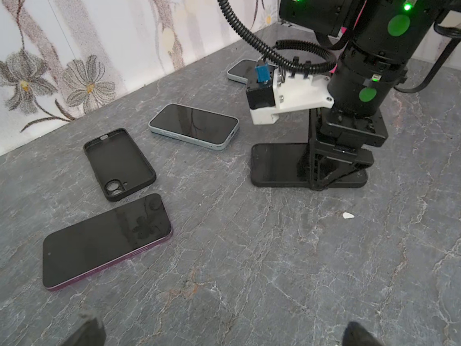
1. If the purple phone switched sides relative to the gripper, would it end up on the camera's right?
yes
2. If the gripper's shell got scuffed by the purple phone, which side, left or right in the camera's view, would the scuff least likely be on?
right
